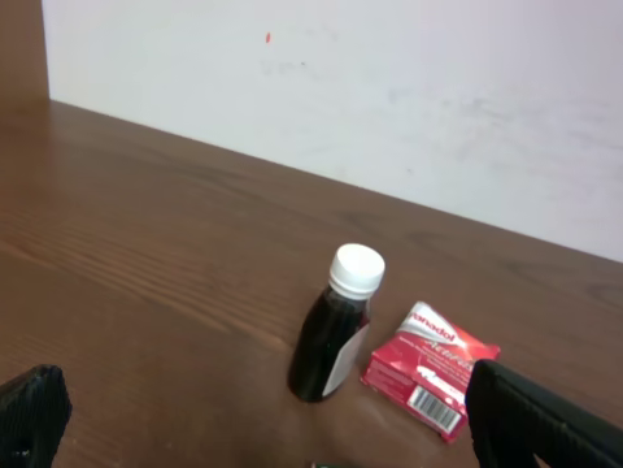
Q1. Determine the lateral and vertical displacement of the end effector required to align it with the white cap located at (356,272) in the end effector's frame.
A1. right 2.3 inches / down 2.1 inches

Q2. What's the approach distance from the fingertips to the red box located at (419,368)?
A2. 5.8 inches

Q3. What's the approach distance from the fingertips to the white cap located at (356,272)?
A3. 5.3 inches

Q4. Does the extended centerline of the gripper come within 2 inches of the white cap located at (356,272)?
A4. nope

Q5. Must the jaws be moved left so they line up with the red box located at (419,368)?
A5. nope

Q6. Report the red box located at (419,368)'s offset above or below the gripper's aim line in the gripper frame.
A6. down 5.4 inches

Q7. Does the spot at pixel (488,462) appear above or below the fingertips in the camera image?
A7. below

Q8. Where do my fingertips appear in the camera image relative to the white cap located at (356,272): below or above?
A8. below

